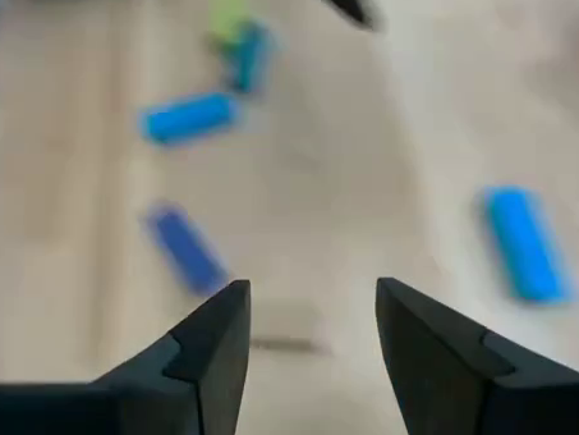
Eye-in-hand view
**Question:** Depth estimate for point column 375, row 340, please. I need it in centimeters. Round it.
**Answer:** 27 centimeters

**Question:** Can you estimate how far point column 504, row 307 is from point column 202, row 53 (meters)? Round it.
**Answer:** 0.33 meters

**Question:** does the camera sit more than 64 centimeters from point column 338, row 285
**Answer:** no

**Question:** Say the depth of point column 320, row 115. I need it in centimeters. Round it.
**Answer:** 35 centimeters

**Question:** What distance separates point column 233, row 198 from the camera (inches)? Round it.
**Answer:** 13 inches

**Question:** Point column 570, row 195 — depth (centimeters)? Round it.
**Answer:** 29 centimeters

